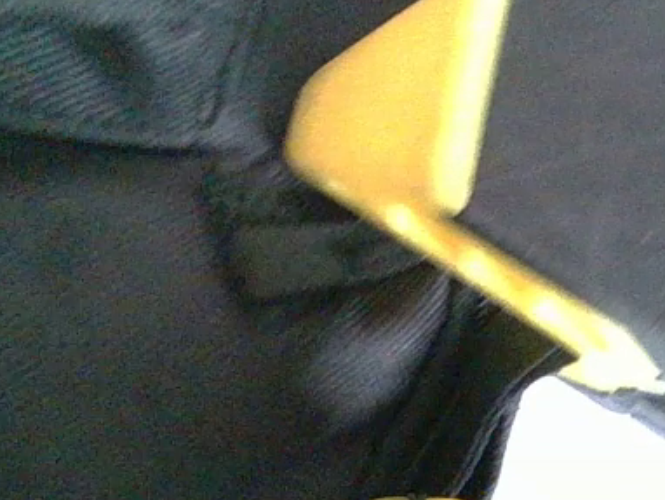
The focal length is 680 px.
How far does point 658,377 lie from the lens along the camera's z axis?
0.258ft

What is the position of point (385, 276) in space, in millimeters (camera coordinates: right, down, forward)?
(9, 4, 111)

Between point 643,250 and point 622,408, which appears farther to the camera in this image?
point 622,408

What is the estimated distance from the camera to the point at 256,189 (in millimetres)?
108

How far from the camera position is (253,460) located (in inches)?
4.34

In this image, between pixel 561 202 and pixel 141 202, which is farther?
pixel 141 202

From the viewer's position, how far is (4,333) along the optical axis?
0.094 meters

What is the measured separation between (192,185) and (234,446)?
0.136 feet

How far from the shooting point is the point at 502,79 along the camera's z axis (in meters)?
0.079

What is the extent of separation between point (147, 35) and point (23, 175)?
2.5cm

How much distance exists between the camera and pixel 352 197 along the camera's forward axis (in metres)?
0.095

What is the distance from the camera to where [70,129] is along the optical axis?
0.093 meters

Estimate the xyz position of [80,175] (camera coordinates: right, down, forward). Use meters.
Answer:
(-0.034, -0.010, 0.097)

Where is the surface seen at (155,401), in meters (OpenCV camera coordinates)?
(-0.026, 0.023, 0.103)

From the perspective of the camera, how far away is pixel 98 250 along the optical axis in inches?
3.87

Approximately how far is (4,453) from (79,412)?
1.1 centimetres

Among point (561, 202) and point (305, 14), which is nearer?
point (561, 202)

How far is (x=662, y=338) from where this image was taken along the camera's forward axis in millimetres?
68

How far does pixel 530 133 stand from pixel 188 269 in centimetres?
5.4

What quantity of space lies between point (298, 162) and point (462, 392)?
45 millimetres

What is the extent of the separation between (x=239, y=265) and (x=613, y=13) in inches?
2.47
